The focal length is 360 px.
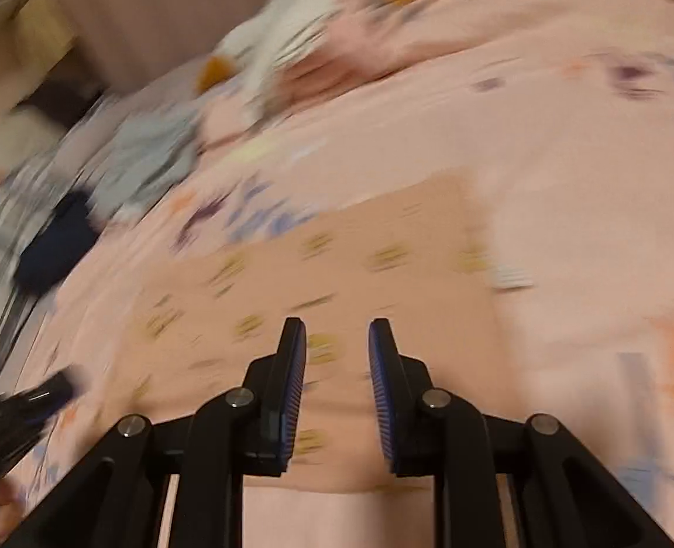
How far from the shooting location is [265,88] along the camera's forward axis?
529mm

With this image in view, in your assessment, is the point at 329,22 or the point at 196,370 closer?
the point at 196,370

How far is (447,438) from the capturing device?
66 millimetres

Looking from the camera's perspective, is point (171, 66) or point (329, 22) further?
point (171, 66)

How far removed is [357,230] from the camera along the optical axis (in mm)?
290

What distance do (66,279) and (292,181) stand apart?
1.813 feet

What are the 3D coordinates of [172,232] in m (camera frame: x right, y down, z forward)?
(-0.249, -0.058, 0.498)

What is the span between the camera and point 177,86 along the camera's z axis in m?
1.097

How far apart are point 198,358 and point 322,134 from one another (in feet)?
1.115

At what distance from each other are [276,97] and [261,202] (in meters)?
0.239

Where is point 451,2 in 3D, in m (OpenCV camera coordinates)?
(0.203, -0.471, 0.471)

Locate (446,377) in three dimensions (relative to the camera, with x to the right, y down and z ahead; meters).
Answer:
(0.061, 0.060, 0.192)

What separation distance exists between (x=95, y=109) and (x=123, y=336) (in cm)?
124.3

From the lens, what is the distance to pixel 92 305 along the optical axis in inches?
18.65

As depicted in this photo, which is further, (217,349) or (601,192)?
(217,349)

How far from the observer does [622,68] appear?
273mm

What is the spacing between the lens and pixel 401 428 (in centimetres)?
7.4

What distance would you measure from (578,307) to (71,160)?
44.74 inches

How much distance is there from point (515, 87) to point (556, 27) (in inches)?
8.12

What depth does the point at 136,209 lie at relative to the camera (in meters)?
0.595

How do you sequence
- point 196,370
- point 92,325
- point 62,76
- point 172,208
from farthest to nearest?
1. point 62,76
2. point 172,208
3. point 92,325
4. point 196,370

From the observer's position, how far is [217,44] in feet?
3.989

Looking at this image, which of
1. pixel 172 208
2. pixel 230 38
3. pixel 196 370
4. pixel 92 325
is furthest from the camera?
pixel 230 38
